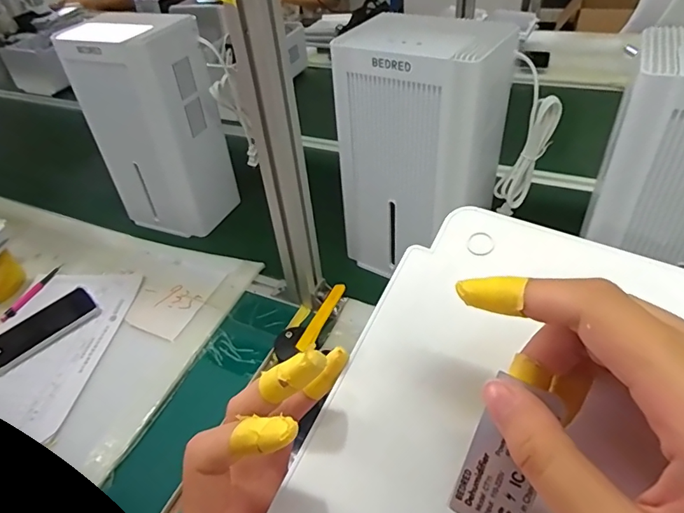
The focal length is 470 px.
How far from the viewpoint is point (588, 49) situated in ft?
4.559

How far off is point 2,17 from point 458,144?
7.763 ft

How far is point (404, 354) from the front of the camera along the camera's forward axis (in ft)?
0.660

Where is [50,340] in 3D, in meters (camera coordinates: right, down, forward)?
(-0.441, 0.127, 0.697)

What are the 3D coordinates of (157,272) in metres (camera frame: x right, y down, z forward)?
(-0.313, 0.027, 0.787)

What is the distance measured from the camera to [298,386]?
185 mm

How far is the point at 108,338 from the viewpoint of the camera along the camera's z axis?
2.287 feet

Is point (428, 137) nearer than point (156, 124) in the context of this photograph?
Yes

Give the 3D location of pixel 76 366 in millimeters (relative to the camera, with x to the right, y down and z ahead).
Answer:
(-381, 157, 660)

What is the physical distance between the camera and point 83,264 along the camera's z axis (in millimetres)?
833

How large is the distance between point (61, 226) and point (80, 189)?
150mm

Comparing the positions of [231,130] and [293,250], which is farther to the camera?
[231,130]

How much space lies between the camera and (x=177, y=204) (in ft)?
2.849

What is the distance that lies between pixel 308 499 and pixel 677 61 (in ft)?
1.613

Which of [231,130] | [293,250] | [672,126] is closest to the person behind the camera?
[672,126]

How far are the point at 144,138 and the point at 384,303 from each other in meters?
0.702

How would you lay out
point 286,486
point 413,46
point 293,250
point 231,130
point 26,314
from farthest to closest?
point 231,130 > point 26,314 > point 293,250 > point 413,46 > point 286,486

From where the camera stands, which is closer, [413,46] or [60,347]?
[413,46]

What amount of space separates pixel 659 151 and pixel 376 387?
42.7 cm

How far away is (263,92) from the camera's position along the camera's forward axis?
0.496m

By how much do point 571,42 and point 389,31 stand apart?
1105 millimetres

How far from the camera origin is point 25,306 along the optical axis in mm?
756

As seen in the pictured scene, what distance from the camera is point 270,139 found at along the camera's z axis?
1.743ft
